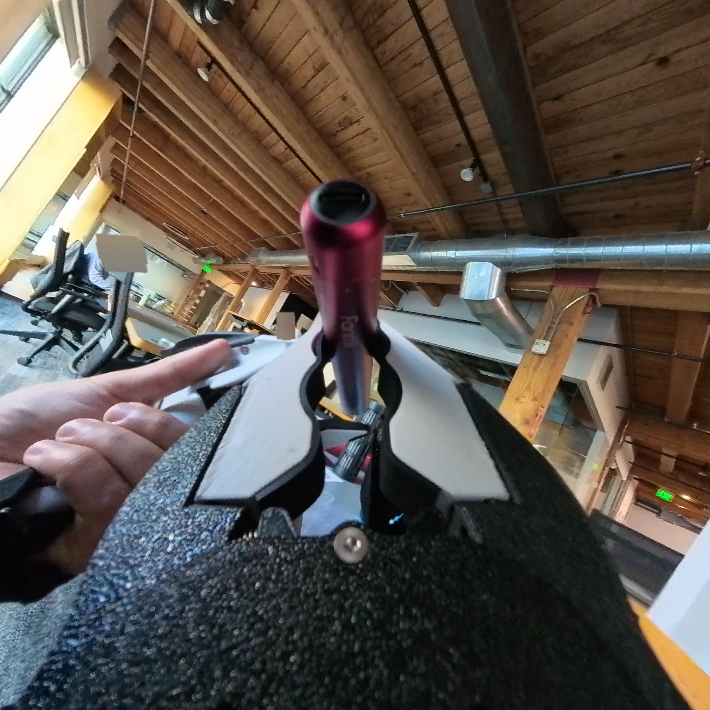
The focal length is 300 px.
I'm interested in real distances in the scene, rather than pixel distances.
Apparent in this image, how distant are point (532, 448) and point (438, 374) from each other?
0.111ft

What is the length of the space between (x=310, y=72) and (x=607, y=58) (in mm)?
2397

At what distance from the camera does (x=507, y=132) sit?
2.125 m

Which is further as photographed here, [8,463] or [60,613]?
[60,613]

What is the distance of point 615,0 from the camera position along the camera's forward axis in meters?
1.609

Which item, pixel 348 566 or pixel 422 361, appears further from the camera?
pixel 422 361

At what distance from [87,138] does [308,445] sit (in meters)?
5.200

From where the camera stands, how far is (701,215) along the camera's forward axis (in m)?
2.083

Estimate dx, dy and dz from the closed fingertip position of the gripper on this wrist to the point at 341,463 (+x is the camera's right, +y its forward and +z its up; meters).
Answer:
(-0.029, 0.502, -0.253)

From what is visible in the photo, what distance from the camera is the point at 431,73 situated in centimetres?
236.1

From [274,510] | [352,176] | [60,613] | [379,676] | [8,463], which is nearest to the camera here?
[379,676]

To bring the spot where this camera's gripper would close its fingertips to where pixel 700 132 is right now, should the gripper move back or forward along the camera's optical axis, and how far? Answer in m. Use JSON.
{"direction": "forward", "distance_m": 1.777}

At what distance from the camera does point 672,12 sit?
1.551 m

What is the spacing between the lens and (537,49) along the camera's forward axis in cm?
193.6

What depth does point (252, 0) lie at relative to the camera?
2519 mm

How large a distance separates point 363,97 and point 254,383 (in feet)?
10.530

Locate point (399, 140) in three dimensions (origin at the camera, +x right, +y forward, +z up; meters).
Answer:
(0.422, 2.800, 2.018)

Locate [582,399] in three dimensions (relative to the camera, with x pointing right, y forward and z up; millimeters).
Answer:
(3310, 4332, -648)

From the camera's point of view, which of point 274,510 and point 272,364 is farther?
point 272,364

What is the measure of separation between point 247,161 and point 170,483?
519.2 cm

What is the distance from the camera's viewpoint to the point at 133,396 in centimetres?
16.4

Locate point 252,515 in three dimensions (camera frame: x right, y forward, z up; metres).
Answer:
(-0.022, 0.062, -0.034)

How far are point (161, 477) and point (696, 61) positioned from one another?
3.021 metres

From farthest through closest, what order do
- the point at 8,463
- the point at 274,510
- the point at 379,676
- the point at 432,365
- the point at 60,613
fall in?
the point at 60,613, the point at 8,463, the point at 432,365, the point at 274,510, the point at 379,676

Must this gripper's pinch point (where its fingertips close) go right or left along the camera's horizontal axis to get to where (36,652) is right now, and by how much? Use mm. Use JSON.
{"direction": "left", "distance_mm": 501}

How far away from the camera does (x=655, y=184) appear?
2331 mm

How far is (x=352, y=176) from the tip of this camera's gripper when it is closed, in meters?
4.459
